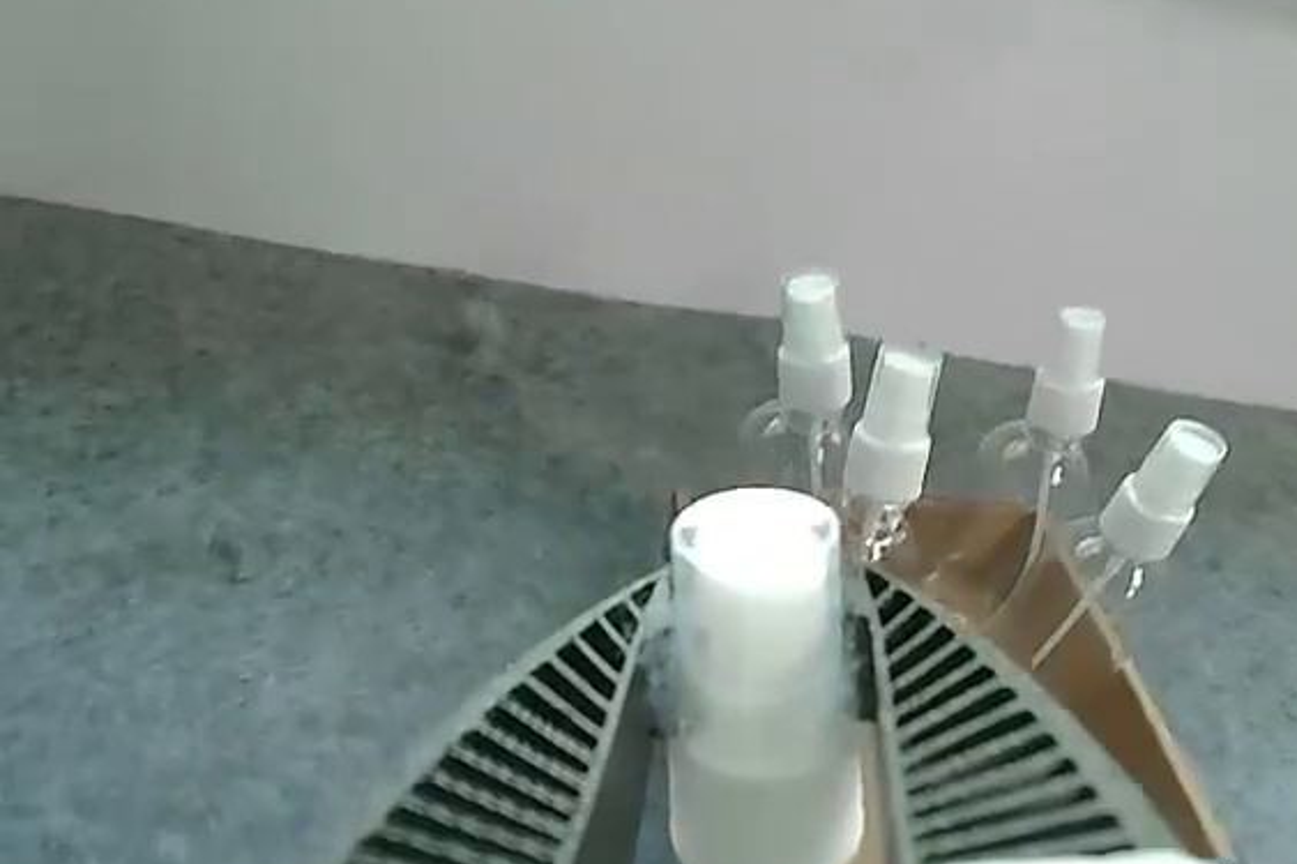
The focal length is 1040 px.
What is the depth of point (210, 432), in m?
0.39
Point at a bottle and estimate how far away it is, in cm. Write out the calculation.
Pixel: (888, 457)
Edges: (848, 448), (927, 465)
Size in pixels = √((927 − 848)² + (465 − 448)²) = 81 px
Real size ≈ 2.3 cm
Distance from the camera = focal length × real size / size in pixels = 1040 × 2.3 / 81 = 29.5 cm
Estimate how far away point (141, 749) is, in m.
0.29
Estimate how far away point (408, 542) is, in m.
0.37
